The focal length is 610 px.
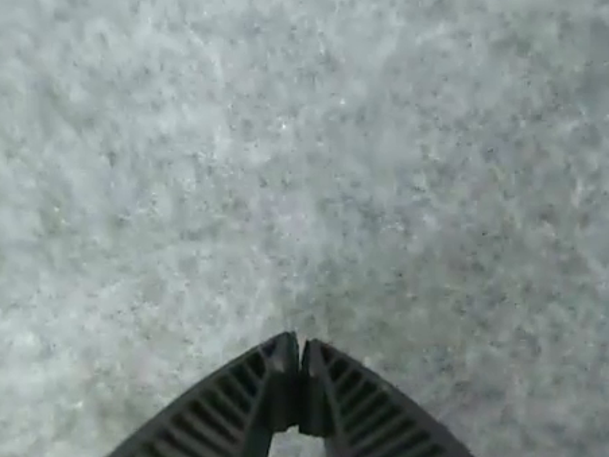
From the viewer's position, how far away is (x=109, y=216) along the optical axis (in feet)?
0.460

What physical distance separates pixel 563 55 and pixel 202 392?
0.102 m

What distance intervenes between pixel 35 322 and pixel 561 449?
118 millimetres

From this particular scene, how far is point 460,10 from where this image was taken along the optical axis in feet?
0.444

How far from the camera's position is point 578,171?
0.129m

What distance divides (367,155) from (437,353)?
46 millimetres

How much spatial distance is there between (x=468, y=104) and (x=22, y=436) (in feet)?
0.404

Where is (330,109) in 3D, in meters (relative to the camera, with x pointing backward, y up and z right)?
(-0.137, 0.026, 0.006)

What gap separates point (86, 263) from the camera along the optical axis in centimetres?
14.0

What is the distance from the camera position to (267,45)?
14.0cm

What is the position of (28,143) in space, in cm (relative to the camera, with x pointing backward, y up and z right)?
(-14.4, 1.9, -6.3)

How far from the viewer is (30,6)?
5.78 inches

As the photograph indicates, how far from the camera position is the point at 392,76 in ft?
0.445

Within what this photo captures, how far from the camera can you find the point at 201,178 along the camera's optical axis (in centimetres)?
13.9

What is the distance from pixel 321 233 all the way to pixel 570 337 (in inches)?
2.25

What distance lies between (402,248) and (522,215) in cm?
2.6

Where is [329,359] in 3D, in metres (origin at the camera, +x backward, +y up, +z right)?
(-0.121, -0.026, 0.005)

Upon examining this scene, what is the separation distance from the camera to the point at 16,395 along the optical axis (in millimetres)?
139
